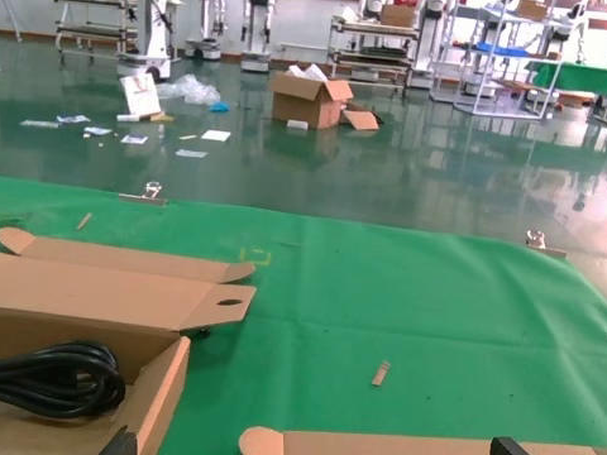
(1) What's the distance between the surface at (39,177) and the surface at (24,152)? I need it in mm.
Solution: About 429mm
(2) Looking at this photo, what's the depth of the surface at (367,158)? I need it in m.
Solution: About 3.526m
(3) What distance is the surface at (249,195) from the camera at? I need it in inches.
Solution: About 106.0in
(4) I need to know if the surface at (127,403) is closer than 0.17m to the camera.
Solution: No
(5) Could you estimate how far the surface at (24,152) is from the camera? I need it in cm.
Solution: About 283.9cm
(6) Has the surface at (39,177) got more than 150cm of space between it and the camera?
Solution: Yes
